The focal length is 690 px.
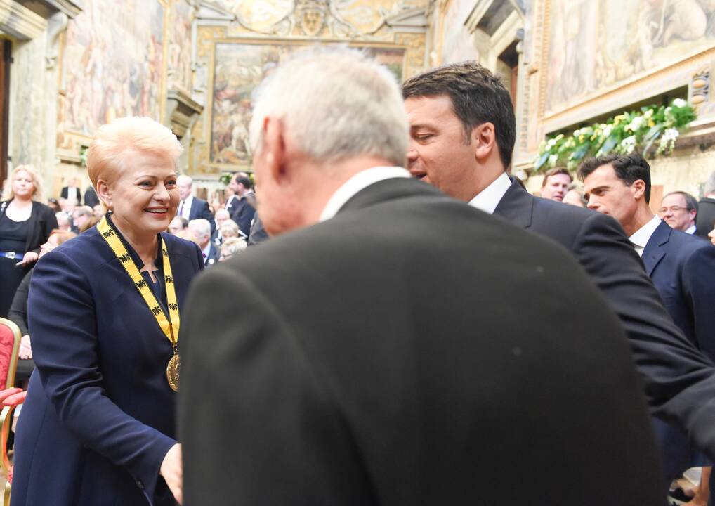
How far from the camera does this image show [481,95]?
207 cm

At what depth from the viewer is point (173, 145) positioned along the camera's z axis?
2355mm

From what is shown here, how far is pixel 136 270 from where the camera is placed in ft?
7.25

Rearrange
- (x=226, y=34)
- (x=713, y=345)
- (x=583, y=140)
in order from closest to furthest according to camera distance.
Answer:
(x=713, y=345) → (x=583, y=140) → (x=226, y=34)

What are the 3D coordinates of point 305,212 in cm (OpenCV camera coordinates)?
(-7, -6, 98)

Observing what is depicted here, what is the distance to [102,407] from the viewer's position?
76.2 inches

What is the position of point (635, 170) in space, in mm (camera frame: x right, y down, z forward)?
(1485, -440, 3703)

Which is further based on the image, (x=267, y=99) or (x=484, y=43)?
(x=484, y=43)

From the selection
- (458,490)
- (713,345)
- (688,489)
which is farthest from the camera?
(688,489)

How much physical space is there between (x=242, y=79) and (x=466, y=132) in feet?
76.5

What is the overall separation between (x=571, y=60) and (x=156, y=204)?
907 cm

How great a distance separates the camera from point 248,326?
75 cm

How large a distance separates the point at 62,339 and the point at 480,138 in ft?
4.44

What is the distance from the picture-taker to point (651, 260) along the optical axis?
11.3 ft

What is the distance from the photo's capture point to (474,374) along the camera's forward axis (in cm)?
79

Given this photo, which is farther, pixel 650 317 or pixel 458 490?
pixel 650 317

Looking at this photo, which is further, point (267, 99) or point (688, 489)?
point (688, 489)

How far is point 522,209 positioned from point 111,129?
133 centimetres

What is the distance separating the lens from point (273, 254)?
2.61 feet

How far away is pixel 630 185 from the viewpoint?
3707 mm

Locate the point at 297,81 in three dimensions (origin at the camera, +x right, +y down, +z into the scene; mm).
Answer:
(-85, -241, 980)

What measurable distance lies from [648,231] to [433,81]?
6.80ft

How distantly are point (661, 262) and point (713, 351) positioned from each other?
1.68 ft
